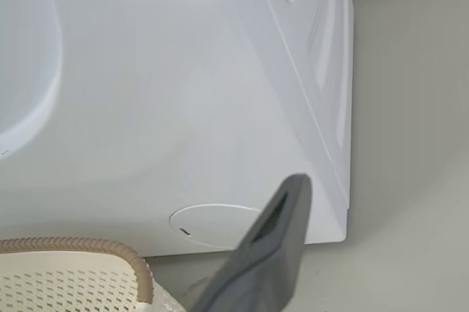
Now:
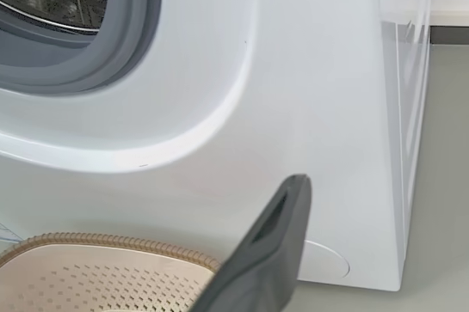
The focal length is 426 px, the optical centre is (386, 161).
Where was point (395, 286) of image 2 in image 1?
[340, 236]
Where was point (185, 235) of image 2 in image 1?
[94, 225]
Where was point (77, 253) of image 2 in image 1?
out of view
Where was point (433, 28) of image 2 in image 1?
out of view
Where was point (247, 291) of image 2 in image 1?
on the gripper
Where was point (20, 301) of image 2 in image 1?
out of view
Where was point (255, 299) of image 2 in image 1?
on the gripper
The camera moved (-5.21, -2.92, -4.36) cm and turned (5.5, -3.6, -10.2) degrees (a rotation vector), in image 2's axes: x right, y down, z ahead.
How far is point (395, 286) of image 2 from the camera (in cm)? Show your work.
Same point in image 1: (340, 236)
Lens distortion: small
Corrected for the turn = (340, 236) rotated by (-5.5, 3.6, 10.2) degrees = (350, 271)
Shift in x = 350 - 395 = -45 px
Pixels from centre = 350 - 386 = -36 px
Depth = (focal length * move right - pixels from centre * move ahead) / shift = (426 * (-5.21) - (-36) * (-4.36)) / (-45) = (-2219.46 - 156.96) / (-45) = -2376.42 / (-45) = 52.8 cm
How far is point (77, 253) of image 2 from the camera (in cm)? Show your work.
Same point in image 1: out of view, so can't triangulate
Estimated depth: about 47.6 cm
